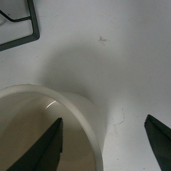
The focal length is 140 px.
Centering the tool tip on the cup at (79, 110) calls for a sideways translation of 12 mm to the left.
